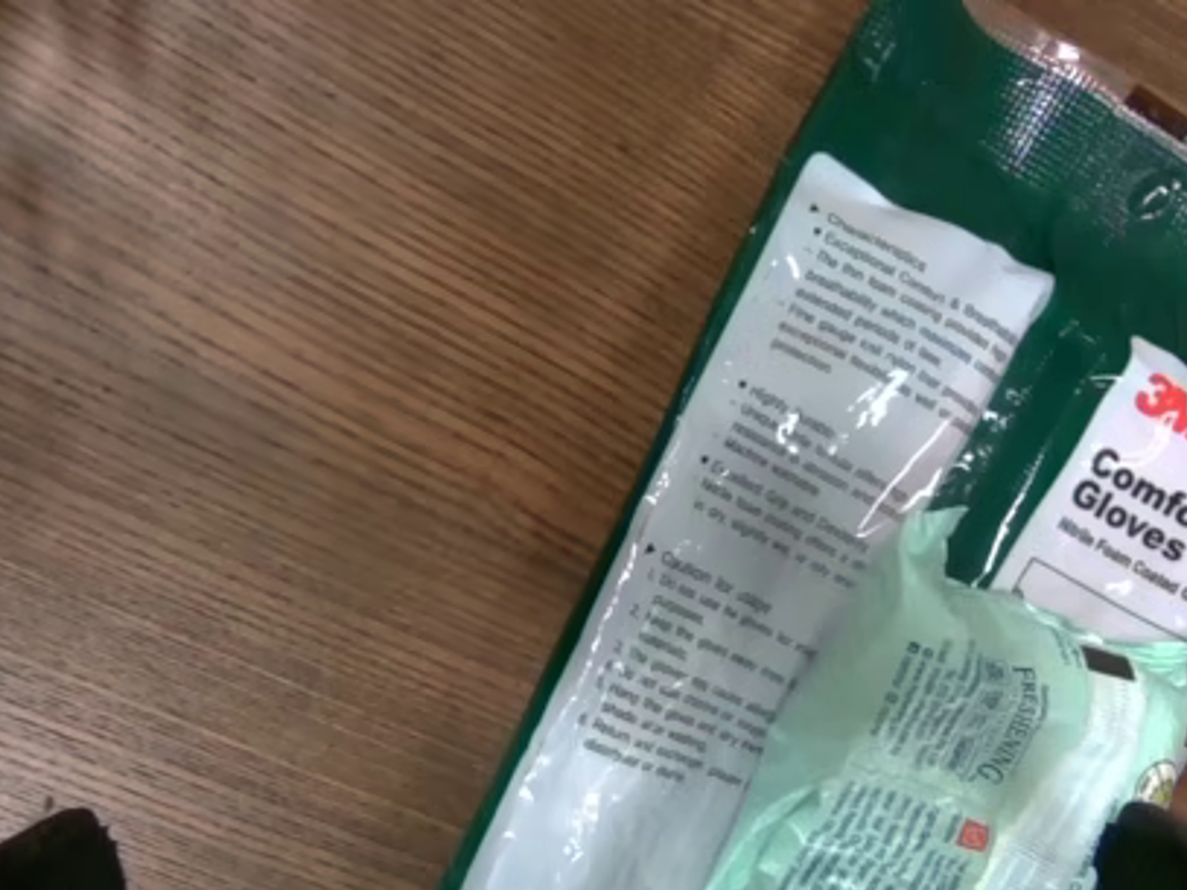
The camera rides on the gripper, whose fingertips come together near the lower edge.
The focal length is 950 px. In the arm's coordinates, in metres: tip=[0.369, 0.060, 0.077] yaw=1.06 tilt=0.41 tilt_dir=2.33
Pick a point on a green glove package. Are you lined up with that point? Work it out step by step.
Green glove package: pixel (1057, 334)
Where the gripper would land: (553, 673)
Error right in the picture ≈ 0.095 m
Error up in the picture ≈ 0.066 m
Picture right, in the arm's axes = (cos(yaw), sin(yaw)) = (cos(1.06), sin(1.06)) = (0.489, 0.872)
Picture up, in the arm's axes = (-sin(yaw), cos(yaw)) = (-0.872, 0.489)
Move = error right × picture right + error up × picture up = 0.095 × (0.489, 0.872) + 0.066 × (-0.872, 0.489) = (-0.011, 0.115) m
New position = tip + move = (0.369, 0.060) + (-0.011, 0.115) = (0.358, 0.175) m
Distance to move = √((-0.011)² + 0.115²) = 0.116 m
Lined up (within 0.02 m)? 0.116 ≥ 0.02, so no
